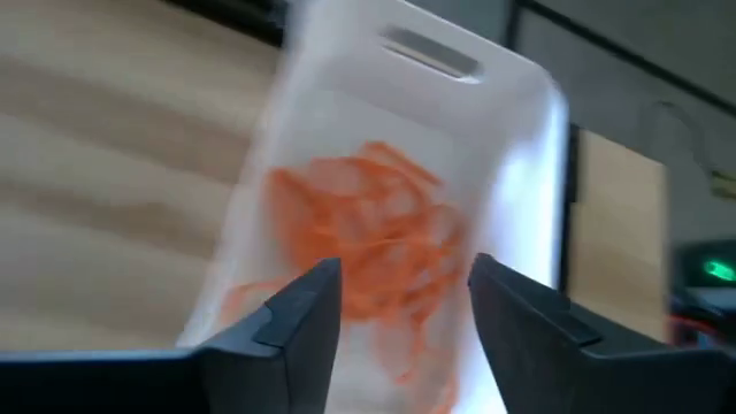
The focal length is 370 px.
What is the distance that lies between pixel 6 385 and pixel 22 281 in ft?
0.620

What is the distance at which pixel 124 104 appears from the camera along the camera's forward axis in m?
0.203

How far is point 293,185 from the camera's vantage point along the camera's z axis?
0.705 ft

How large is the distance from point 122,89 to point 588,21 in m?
2.120

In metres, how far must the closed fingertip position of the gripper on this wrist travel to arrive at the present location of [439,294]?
0.112

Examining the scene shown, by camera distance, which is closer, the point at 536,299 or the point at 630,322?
the point at 536,299

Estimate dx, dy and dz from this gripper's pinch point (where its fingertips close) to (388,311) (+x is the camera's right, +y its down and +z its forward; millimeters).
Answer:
(-3, 39, 97)

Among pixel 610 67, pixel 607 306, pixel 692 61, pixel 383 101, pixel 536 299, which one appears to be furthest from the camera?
pixel 692 61

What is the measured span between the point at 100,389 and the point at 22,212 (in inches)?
7.97

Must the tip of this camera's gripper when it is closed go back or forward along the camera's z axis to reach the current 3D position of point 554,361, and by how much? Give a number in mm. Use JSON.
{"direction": "back", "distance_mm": 45}

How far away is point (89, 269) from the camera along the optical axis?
0.589ft

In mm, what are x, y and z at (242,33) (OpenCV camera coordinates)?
(-84, -110, 234)

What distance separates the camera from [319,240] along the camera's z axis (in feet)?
0.669

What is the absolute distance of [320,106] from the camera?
0.235 metres

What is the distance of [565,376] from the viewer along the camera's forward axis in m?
0.061

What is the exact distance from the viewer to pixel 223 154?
0.213 m

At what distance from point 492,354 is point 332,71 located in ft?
0.616

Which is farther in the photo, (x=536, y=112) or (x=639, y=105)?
(x=639, y=105)

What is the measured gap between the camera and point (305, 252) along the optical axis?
0.205m

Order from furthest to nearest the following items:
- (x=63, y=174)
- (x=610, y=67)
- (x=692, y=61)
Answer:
(x=692, y=61)
(x=610, y=67)
(x=63, y=174)

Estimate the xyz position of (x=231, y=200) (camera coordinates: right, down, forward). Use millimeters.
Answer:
(-81, -4, 209)

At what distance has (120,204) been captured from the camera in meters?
0.190

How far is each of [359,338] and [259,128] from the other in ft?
0.446

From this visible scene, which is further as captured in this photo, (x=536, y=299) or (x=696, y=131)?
(x=696, y=131)

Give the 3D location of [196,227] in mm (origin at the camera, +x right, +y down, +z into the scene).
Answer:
(-96, 10, 200)

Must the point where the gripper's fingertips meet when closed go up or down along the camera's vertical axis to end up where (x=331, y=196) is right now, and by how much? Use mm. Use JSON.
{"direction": "up", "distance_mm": 25}

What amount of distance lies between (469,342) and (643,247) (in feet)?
0.631
